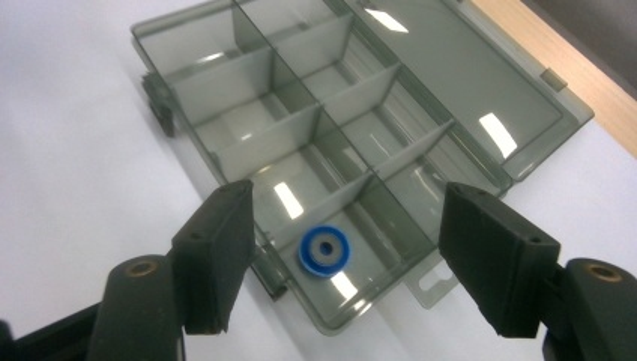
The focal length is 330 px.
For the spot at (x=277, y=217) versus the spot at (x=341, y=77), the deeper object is the spot at (x=341, y=77).
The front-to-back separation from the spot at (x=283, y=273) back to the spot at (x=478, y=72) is 0.124 meters.
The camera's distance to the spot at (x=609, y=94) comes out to 0.309 meters.
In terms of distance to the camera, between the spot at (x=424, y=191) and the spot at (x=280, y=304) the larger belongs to the spot at (x=424, y=191).
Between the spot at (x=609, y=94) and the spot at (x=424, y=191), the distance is 0.245 meters.
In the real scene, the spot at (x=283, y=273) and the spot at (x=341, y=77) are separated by 0.159 meters, point to point.
